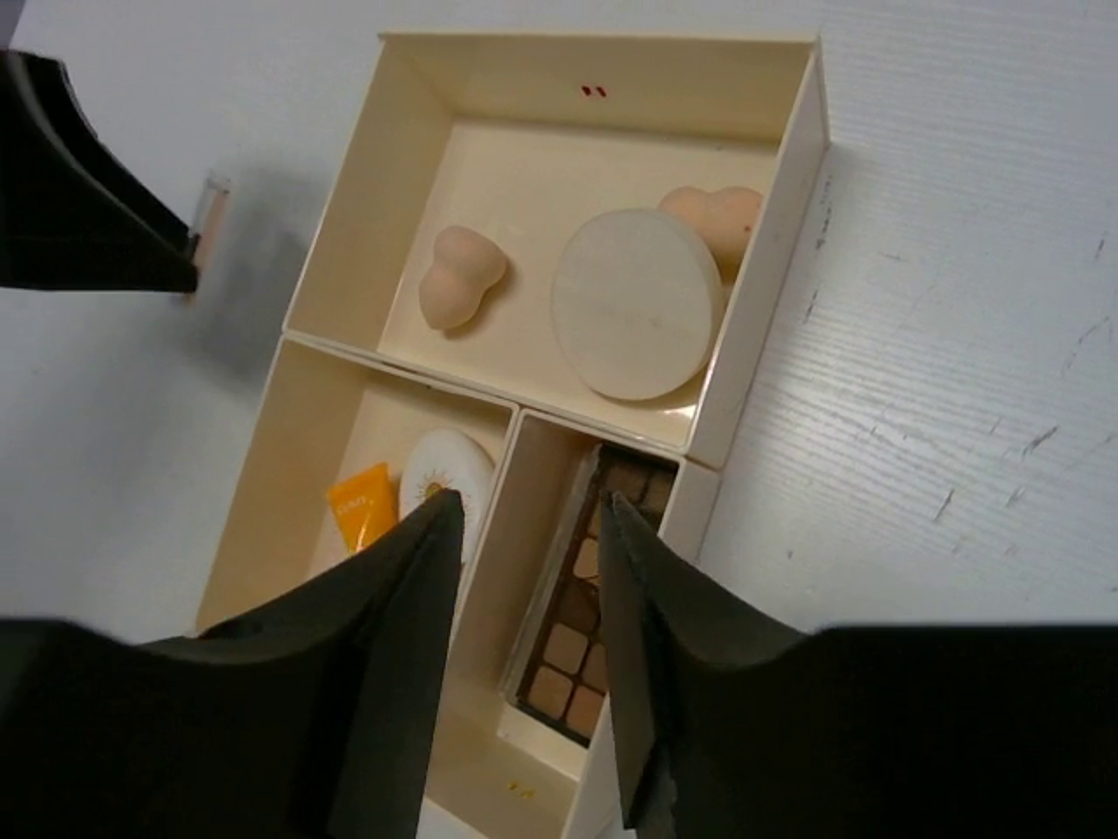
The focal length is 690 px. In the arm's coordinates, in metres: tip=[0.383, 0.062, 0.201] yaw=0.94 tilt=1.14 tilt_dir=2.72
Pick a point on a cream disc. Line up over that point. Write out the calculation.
Cream disc: at (638, 301)
Spot straight below the gripper: (711, 542)
Offset right in the image ≈ -0.021 m
Offset up in the image ≈ 0.107 m
Image right, in the arm's axes = (cos(yaw), sin(yaw)) = (cos(0.94), sin(0.94)) = (0.590, 0.808)
Image up, in the arm's axes = (-sin(yaw), cos(yaw)) = (-0.808, 0.590)
Move = offset right * image right + offset up * image up = -0.021 * (0.590, 0.808) + 0.107 * (-0.808, 0.590) = (-0.099, 0.046) m
New position = tip + move = (0.383, 0.062) + (-0.099, 0.046) = (0.284, 0.108) m
Distance to move = sqrt((-0.099)^2 + 0.046^2) = 0.109 m
Lined up already (within 0.02 m)? 0.109 >= 0.02, so no
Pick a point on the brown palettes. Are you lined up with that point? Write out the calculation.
Brown palettes: at (586, 656)
Spot straight below the gripper: (711, 542)
Offset right in the image ≈ -0.054 m
Offset up in the image ≈ -0.051 m
Image right, in the arm's axes = (cos(yaw), sin(yaw)) = (cos(0.94), sin(0.94)) = (0.590, 0.808)
Image up, in the arm's axes = (-sin(yaw), cos(yaw)) = (-0.808, 0.590)
Move = offset right * image right + offset up * image up = -0.054 * (0.590, 0.808) + (-0.051) * (-0.808, 0.590) = (0.009, -0.074) m
New position = tip + move = (0.383, 0.062) + (0.009, -0.074) = (0.392, -0.012) m
Distance to move = sqrt(0.009^2 + (-0.074)^2) = 0.075 m
Lined up (within 0.02 m)? 0.075 >= 0.02, so no
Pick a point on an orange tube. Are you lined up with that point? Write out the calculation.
Orange tube: at (362, 507)
Spot straight below the gripper: (711, 542)
Offset right in the image ≈ -0.180 m
Offset up in the image ≈ 0.019 m
Image right, in the arm's axes = (cos(yaw), sin(yaw)) = (cos(0.94), sin(0.94)) = (0.590, 0.808)
Image up, in the arm's axes = (-sin(yaw), cos(yaw)) = (-0.808, 0.590)
Move = offset right * image right + offset up * image up = -0.180 * (0.590, 0.808) + 0.019 * (-0.808, 0.590) = (-0.122, -0.134) m
New position = tip + move = (0.383, 0.062) + (-0.122, -0.134) = (0.261, -0.072) m
Distance to move = sqrt((-0.122)^2 + (-0.134)^2) = 0.181 m
Lined up (within 0.02 m)? 0.181 >= 0.02, so no
